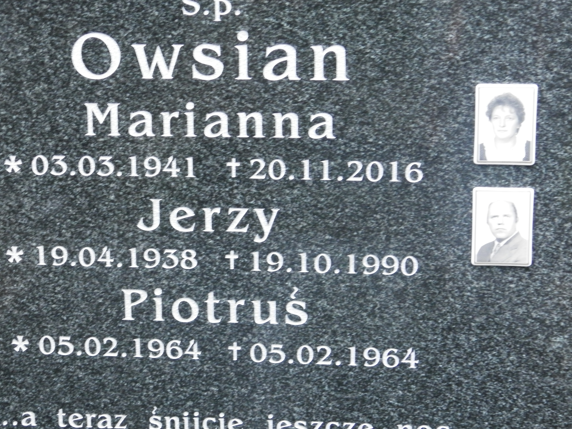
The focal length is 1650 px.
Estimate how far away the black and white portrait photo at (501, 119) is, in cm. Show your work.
Opposite edges: (505, 83), (505, 164)
Real span ≈ 11.8 cm
Span in pixels = 164 - 83 = 81 px
Depth = focal length * real span / span in pixels = 1650 * 11.8 / 81 = 240.4 cm
